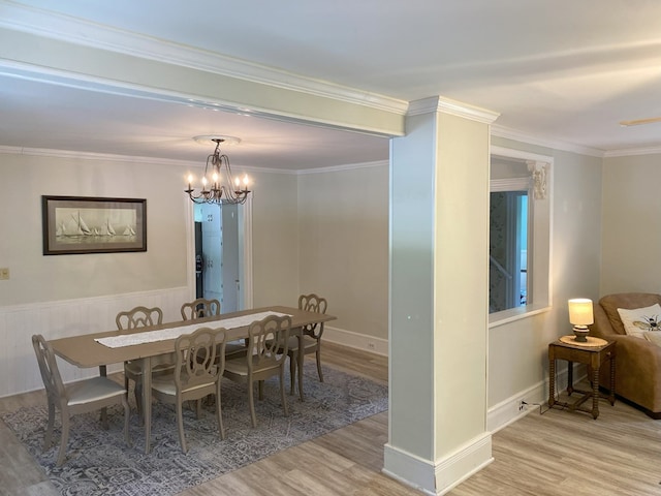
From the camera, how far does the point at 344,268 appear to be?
647 centimetres

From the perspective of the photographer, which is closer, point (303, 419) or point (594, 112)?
point (594, 112)

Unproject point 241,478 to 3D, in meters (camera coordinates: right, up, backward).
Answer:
(-0.58, -1.49, -3.18)

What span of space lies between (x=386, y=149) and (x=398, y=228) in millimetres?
2031

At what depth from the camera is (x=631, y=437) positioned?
3.78 meters

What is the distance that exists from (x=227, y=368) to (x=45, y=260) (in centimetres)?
229

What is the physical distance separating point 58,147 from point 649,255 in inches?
234

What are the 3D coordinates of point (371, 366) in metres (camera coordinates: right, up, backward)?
(0.47, -1.35, -5.65)

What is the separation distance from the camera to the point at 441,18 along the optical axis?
1729 mm

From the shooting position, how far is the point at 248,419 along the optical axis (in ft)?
13.6

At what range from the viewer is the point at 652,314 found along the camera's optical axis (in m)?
4.65

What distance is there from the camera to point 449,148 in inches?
118

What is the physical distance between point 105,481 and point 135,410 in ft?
4.02

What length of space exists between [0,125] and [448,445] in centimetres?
387

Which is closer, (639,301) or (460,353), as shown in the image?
(460,353)

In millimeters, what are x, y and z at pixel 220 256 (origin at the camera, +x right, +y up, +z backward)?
(-1664, -133, -7461)

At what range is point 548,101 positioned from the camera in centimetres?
294

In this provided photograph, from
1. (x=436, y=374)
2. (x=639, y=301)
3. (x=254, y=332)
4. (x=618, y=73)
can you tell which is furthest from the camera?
(x=639, y=301)

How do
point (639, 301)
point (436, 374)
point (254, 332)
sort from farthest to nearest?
point (639, 301)
point (254, 332)
point (436, 374)

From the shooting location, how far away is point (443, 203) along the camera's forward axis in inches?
117

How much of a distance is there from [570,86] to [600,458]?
255 cm

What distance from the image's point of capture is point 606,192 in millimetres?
5238
